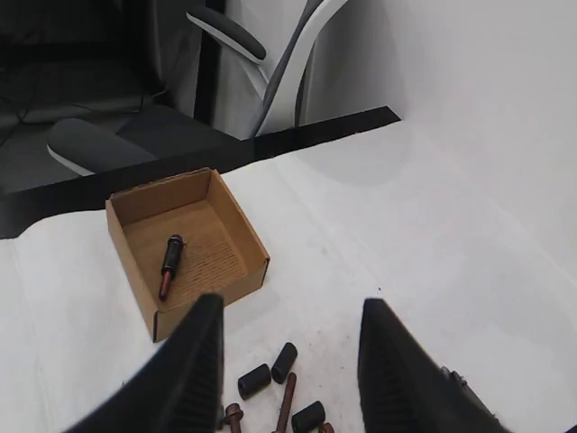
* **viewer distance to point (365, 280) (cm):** 51
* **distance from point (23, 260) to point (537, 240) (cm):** 65
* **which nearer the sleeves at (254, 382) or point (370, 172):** sleeves at (254, 382)
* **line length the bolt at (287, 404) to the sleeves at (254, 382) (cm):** 3
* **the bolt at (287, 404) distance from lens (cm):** 37
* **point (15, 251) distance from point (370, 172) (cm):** 47
